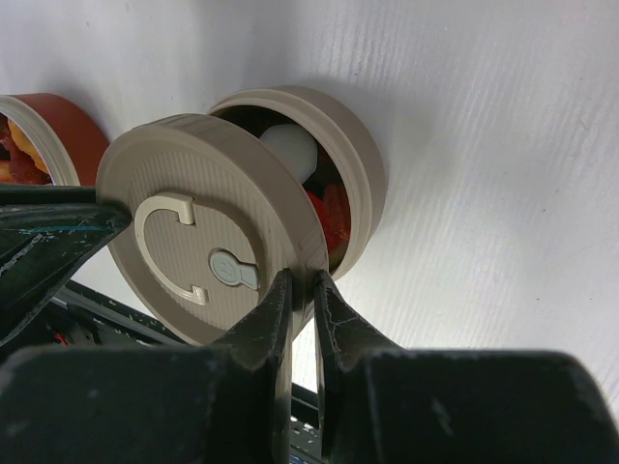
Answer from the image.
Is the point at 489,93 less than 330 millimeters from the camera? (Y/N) Y
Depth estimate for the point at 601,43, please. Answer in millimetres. 153 millimeters
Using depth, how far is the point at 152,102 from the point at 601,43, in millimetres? 261 millimeters
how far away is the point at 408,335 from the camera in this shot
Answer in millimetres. 258 millimeters
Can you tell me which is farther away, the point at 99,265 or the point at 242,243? the point at 99,265
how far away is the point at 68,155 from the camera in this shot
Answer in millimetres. 271 millimeters
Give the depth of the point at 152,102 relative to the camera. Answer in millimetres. 270 millimeters
